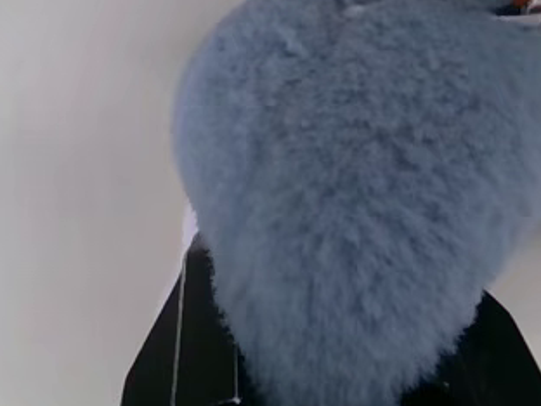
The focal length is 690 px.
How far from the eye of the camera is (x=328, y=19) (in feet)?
0.229

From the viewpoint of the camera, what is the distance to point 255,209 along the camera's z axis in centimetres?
6.5

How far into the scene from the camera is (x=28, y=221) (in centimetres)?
12.7

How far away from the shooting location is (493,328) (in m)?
0.063

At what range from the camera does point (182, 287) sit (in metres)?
0.068

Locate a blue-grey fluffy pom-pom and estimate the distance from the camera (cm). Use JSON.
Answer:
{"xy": [377, 170], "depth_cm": 6.2}

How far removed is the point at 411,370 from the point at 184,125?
0.034 metres

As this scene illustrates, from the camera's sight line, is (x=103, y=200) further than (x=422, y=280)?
Yes

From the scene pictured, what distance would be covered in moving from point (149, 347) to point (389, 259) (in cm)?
2.4

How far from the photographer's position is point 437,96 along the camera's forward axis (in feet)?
0.211

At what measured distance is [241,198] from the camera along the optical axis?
2.60 inches

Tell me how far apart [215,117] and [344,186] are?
0.64 inches

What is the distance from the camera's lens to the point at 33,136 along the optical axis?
122 mm

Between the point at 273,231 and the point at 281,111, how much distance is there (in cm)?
1.2

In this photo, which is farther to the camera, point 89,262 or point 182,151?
point 89,262

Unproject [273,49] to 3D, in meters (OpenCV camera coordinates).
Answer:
(0.000, -0.016, 0.070)

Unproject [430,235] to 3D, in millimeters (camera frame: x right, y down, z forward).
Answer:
(14, 3, 62)
